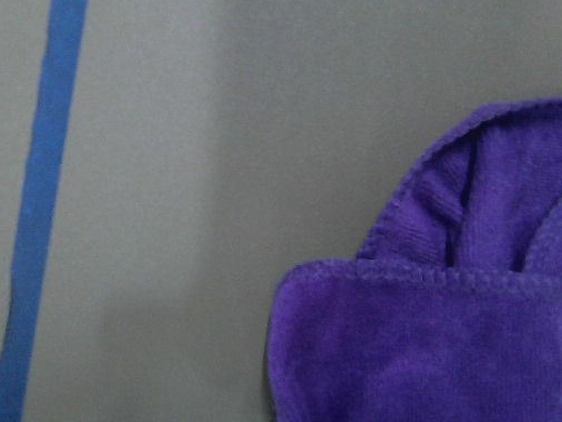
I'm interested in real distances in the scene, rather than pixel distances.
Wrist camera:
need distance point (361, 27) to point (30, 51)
About 9.7 centimeters
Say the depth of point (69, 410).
About 15.6 centimeters
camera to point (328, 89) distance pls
About 15.4 centimeters
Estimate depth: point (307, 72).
About 15.3 centimeters
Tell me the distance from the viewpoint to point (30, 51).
About 14.6 centimeters
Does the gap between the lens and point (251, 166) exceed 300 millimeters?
No
